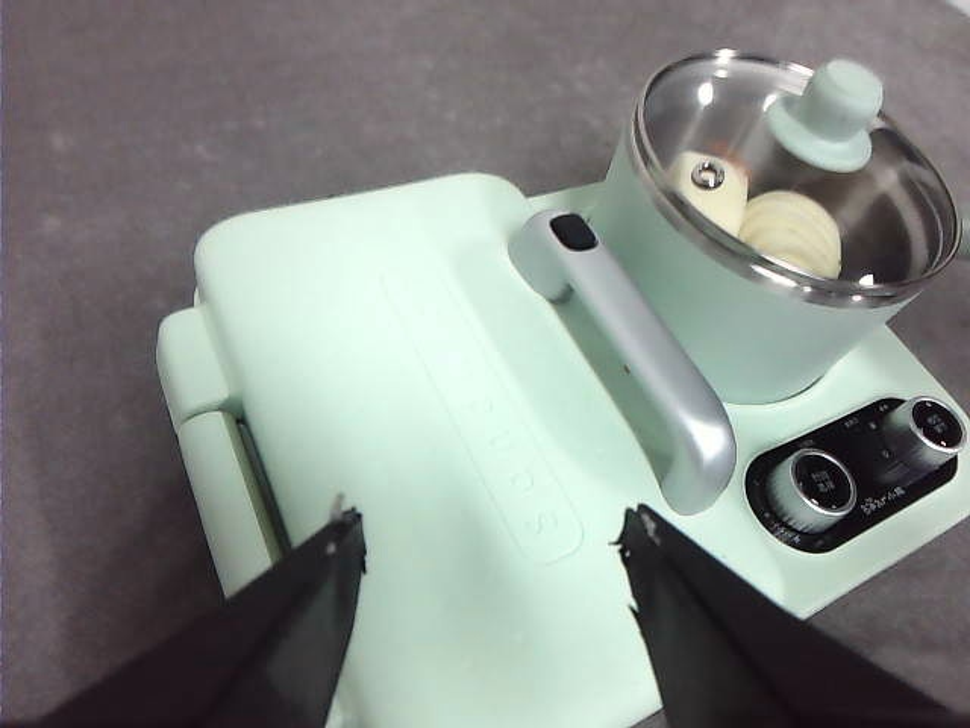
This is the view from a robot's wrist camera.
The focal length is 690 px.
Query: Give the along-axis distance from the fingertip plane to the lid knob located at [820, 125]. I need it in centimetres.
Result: 20.7 cm
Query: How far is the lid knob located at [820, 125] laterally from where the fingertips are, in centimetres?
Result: 13.7 cm to the right
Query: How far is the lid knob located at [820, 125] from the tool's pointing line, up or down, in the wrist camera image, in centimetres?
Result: 6.3 cm up
